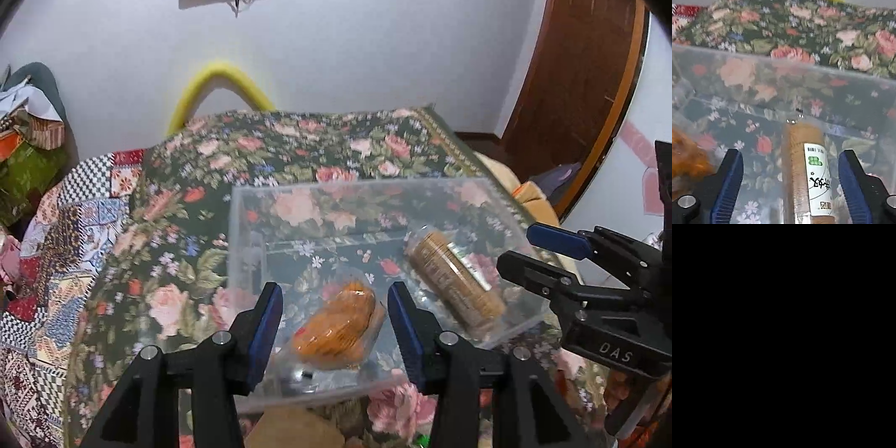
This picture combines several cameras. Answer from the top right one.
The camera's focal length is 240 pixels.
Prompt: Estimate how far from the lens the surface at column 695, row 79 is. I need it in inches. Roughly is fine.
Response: 11 in

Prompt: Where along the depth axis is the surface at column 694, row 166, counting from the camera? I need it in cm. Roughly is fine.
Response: 20 cm

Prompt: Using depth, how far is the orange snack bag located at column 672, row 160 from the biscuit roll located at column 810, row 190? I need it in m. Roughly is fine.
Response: 0.12 m

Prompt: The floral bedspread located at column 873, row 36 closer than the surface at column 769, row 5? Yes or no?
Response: Yes

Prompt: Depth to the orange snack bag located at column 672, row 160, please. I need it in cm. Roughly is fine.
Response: 19 cm

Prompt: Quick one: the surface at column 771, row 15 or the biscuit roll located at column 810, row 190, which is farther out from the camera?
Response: The surface at column 771, row 15

